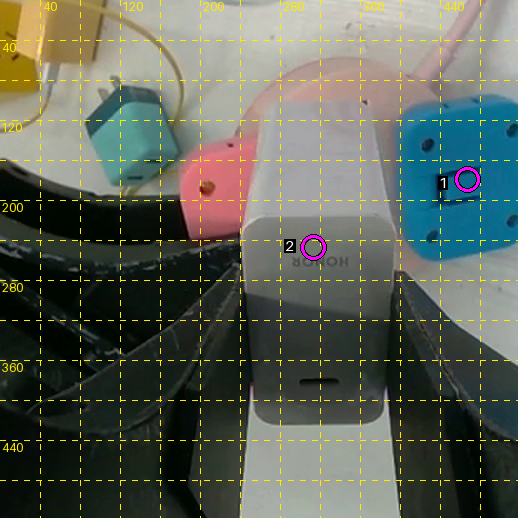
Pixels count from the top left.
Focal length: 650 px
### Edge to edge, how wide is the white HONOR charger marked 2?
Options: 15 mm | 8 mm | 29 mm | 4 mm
29 mm

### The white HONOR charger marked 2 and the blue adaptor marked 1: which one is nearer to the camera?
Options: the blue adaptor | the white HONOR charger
the white HONOR charger

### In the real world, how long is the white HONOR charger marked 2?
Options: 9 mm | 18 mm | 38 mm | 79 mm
79 mm

